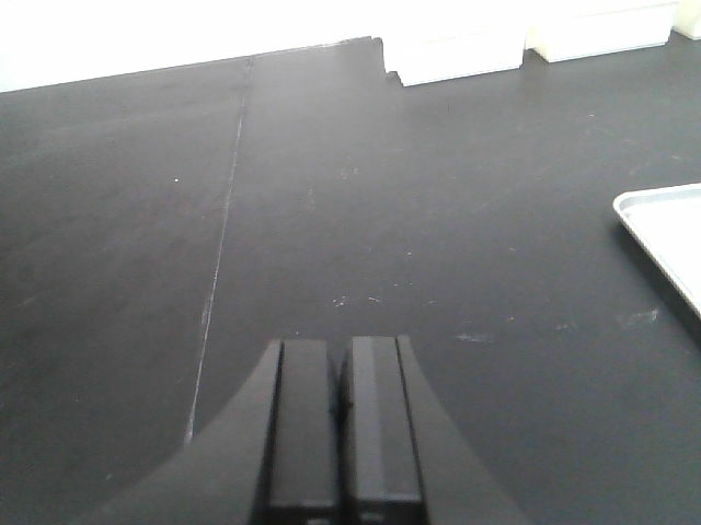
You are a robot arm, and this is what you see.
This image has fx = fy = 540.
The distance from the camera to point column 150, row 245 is 40.6 cm.
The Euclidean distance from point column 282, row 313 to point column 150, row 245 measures 13.8 cm.
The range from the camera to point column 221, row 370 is 29.9 cm.
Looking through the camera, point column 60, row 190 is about 49.8 cm away.
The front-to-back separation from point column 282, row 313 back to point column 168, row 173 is 17.1 cm.
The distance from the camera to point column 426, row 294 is 32.3 cm.
